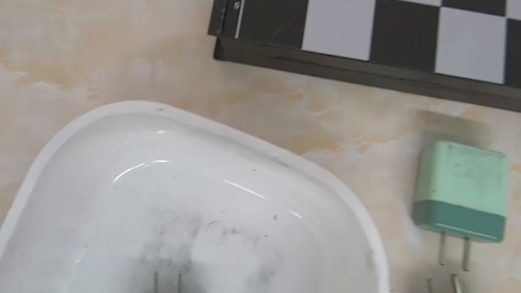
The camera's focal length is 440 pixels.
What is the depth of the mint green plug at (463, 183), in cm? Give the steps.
Real span ~ 4.4 cm
Edge pixels: (455, 235), (470, 146)
Apparent span = sqrt((470 - 455)**2 + (235 - 146)**2) = 90 px
Depth = focal length * real span / apparent span = 440 * 4.4 / 90 = 21.5 cm
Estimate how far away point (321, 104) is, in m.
0.26
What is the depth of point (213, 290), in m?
0.24
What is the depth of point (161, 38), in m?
0.27
